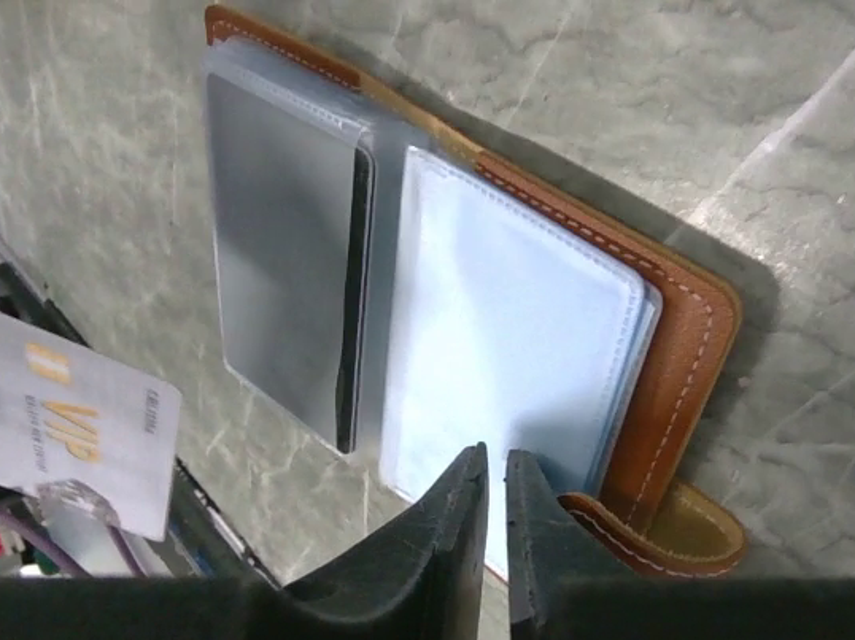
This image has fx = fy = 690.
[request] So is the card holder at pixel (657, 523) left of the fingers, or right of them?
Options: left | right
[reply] right
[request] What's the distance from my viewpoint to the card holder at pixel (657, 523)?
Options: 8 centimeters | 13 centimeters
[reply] 13 centimeters
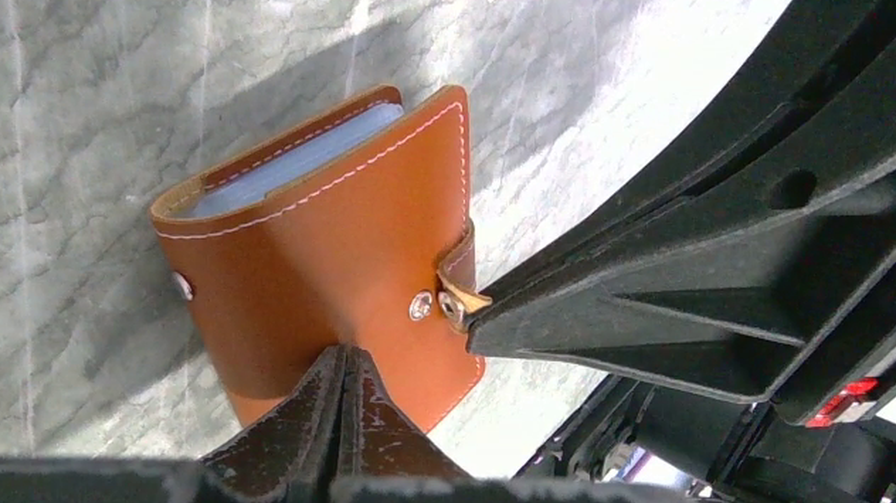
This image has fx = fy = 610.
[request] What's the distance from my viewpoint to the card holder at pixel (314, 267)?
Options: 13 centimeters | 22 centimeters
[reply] 13 centimeters
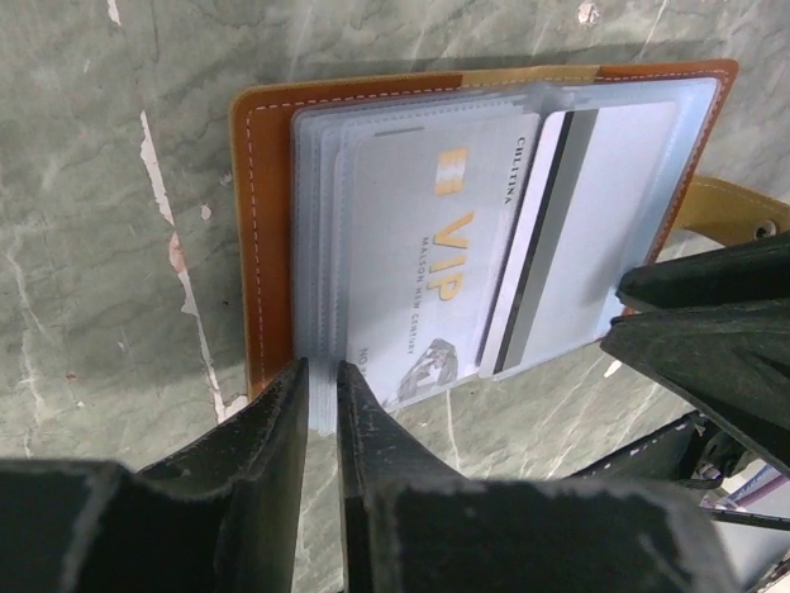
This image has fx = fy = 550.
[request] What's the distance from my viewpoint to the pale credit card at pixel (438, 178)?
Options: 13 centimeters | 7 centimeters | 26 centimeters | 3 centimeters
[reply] 13 centimeters
